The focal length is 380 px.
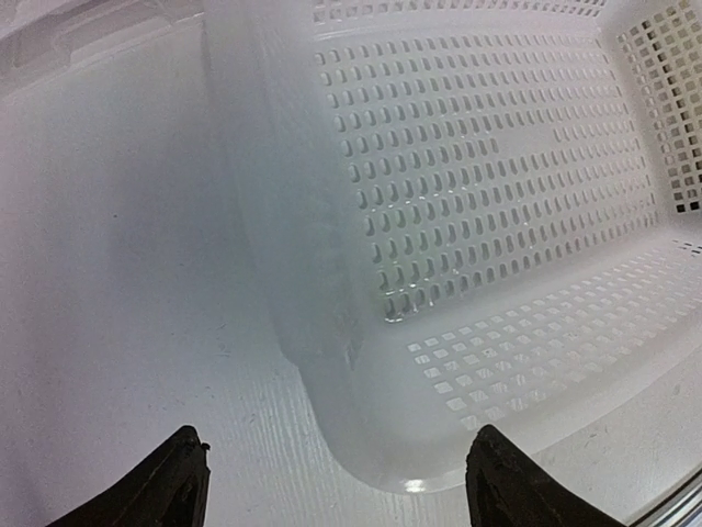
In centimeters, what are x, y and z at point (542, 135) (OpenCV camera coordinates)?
(14.3, -8.7, 23.3)

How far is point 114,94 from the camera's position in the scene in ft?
0.668

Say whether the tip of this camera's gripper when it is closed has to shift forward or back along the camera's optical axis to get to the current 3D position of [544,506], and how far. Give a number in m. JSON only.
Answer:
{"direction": "back", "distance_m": 0.039}

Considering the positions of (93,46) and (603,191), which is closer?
(93,46)

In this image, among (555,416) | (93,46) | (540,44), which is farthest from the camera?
(540,44)

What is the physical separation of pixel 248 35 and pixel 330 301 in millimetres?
181

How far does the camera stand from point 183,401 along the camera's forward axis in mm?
202

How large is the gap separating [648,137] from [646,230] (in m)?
0.080

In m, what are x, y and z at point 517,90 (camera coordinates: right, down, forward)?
(0.126, -0.120, 0.232)

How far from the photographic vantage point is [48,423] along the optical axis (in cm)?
19.1

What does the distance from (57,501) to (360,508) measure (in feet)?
0.764

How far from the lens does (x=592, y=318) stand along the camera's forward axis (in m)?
0.167

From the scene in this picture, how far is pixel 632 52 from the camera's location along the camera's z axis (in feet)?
0.710

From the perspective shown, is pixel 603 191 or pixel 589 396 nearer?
pixel 589 396

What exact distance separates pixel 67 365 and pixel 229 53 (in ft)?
0.760

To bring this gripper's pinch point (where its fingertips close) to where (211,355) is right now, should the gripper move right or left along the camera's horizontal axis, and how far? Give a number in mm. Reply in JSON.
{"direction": "left", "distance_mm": 75}

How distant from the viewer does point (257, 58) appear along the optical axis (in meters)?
0.215

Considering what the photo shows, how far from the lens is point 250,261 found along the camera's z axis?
8.26 inches

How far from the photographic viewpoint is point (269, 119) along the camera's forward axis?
0.703 ft

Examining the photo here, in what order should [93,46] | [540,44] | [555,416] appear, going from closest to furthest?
[555,416]
[93,46]
[540,44]

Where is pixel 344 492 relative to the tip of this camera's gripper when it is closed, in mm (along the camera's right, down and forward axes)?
(3, 99, 117)

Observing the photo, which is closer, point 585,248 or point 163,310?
point 163,310

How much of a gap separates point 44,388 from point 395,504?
0.254 meters

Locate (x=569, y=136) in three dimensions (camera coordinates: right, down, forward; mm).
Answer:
(171, -90, 236)

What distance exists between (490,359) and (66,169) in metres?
0.278

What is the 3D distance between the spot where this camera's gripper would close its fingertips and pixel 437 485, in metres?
0.044

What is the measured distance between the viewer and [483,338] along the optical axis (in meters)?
0.182
